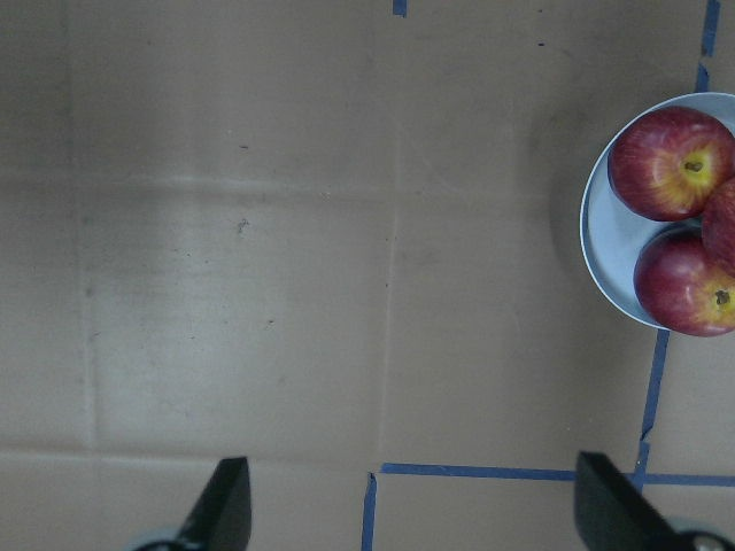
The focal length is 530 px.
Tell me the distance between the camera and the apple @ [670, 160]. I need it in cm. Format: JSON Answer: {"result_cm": 34.3}
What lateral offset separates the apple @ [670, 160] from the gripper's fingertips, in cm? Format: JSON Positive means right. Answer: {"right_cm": 18.0}
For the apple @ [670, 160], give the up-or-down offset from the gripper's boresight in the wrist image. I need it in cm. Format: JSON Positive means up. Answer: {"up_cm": 11.4}
